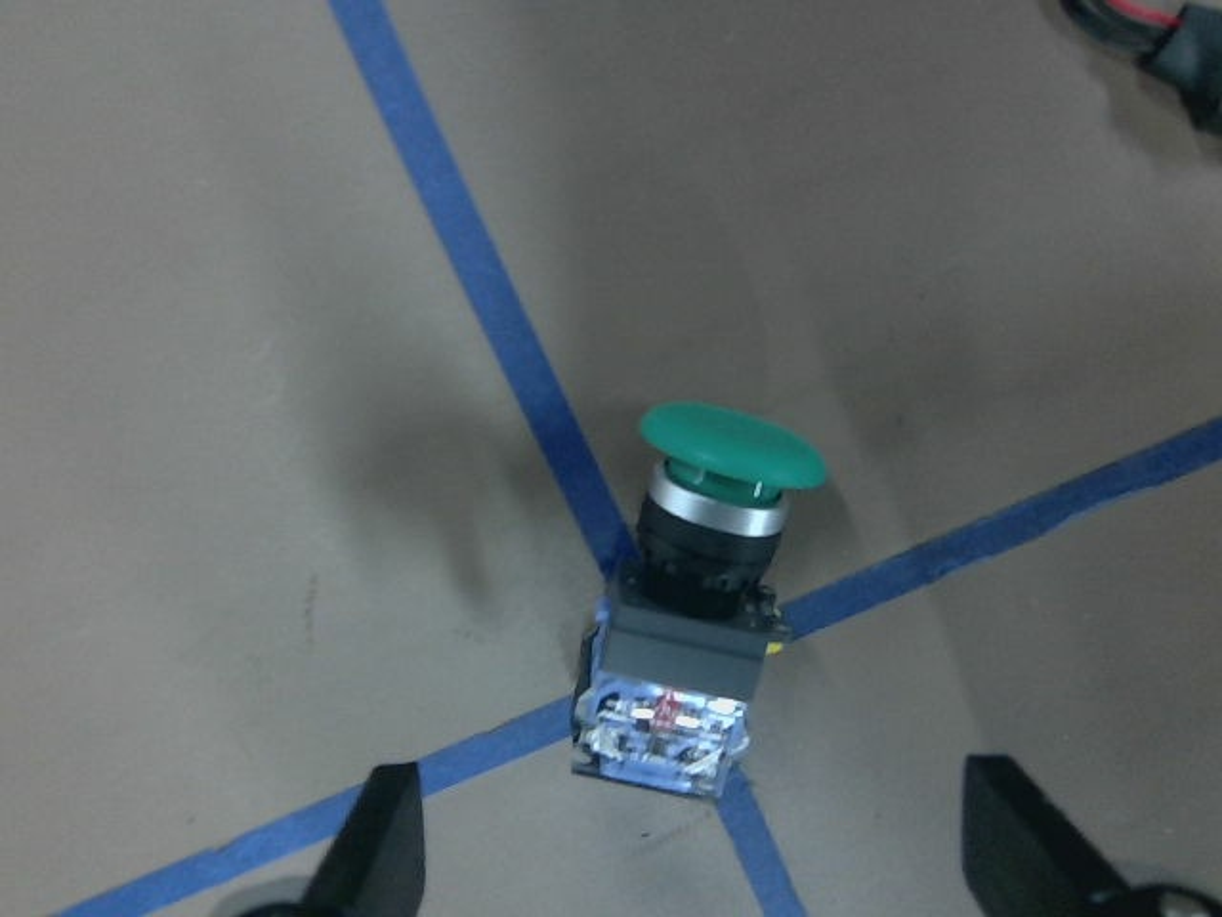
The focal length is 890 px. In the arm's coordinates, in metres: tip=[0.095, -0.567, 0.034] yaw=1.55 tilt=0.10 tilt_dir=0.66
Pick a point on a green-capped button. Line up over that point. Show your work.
Green-capped button: at (732, 457)
Going straight down, the gripper lands at: (669, 715)
Offset right in the image: about 0.012 m
Offset up in the image: about 0.055 m
Image right, in the arm's axes = (cos(yaw), sin(yaw)) = (cos(1.55), sin(1.55)) = (0.021, 1.000)
Image up, in the arm's axes = (-sin(yaw), cos(yaw)) = (-1.000, 0.021)
Move = offset right * image right + offset up * image up = 0.012 * (0.021, 1.000) + 0.055 * (-1.000, 0.021) = (-0.055, 0.013) m
Goal = tip + move = (0.095, -0.567) + (-0.055, 0.013) = (0.040, -0.554) m
Distance to move = sqrt((-0.055)^2 + 0.013^2) = 0.057 m
Lined up already (within 0.02 m)? 0.057 >= 0.02, so no
